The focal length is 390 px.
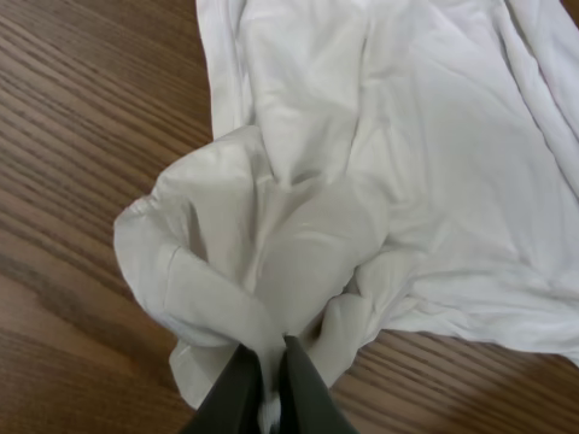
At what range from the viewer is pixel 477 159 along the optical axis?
0.937ft

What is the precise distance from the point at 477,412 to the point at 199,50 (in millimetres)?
322

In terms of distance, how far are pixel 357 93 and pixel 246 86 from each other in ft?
0.238

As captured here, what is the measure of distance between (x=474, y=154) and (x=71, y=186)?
266 mm

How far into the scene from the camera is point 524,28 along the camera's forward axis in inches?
11.56

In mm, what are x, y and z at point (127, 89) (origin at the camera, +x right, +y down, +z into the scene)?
(-95, -74, 224)

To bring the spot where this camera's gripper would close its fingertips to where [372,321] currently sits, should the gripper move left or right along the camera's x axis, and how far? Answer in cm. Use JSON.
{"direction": "right", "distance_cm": 5.6}

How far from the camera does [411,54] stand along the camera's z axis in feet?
0.890

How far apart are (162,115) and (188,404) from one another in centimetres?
17.2

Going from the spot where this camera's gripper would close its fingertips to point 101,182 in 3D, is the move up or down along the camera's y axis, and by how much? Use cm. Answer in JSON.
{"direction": "up", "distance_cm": 5.4}

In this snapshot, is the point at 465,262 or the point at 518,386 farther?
the point at 518,386

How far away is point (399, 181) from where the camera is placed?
0.868 feet

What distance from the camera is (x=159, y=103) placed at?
23.0 centimetres

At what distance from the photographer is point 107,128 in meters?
0.220

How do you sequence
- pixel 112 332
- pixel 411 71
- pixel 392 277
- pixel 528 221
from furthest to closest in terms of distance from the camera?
pixel 528 221 > pixel 411 71 > pixel 392 277 > pixel 112 332

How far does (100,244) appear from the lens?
0.218m

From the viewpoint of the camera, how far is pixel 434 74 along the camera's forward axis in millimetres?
276

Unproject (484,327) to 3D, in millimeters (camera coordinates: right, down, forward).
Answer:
(141, 80, 288)

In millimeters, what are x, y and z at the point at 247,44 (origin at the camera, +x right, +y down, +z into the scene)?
(-26, -105, 236)

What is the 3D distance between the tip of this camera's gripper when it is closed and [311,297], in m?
0.129

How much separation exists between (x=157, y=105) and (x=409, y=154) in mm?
166

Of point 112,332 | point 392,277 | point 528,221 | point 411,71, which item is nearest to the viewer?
point 112,332

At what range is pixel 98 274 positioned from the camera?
217 millimetres

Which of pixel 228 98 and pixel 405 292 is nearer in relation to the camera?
pixel 228 98

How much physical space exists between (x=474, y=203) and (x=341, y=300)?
0.126 m

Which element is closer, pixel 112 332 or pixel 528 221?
pixel 112 332

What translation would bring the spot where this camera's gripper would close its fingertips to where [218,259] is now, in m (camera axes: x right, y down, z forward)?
(-0.035, -0.010, 0.125)
